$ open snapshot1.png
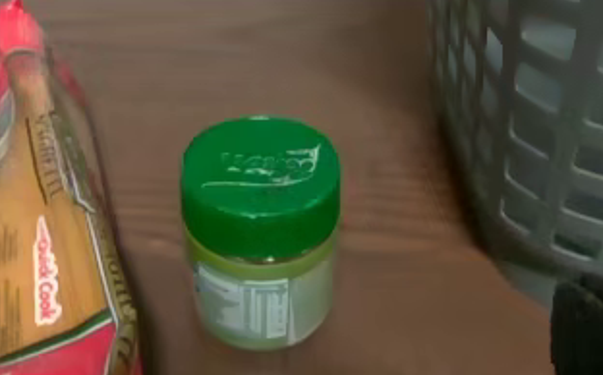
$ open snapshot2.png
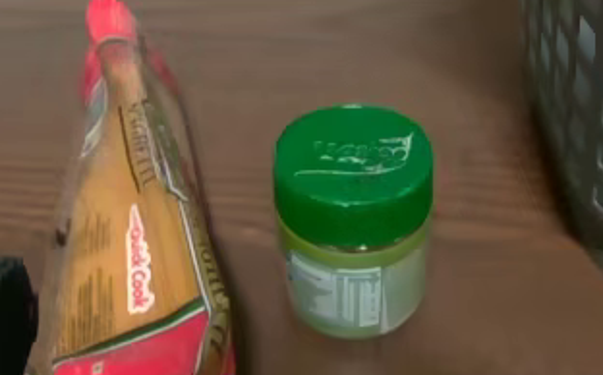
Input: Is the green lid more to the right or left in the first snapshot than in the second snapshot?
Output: left
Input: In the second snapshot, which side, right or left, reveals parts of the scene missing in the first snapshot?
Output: left
